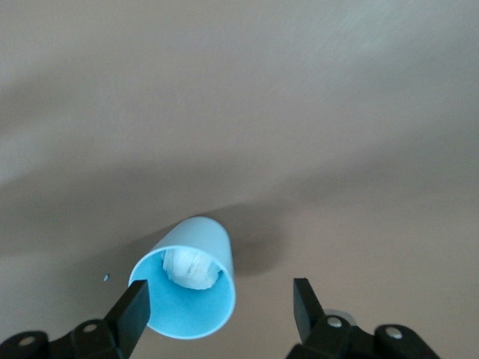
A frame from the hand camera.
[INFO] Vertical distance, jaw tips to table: 11.2 cm.
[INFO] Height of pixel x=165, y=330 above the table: 8.8 cm.
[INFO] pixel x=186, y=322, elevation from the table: 7.7 cm.
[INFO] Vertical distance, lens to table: 25.6 cm.
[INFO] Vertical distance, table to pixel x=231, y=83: 0.0 cm.
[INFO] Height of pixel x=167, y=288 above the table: 5.1 cm.
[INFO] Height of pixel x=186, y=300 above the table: 5.5 cm.
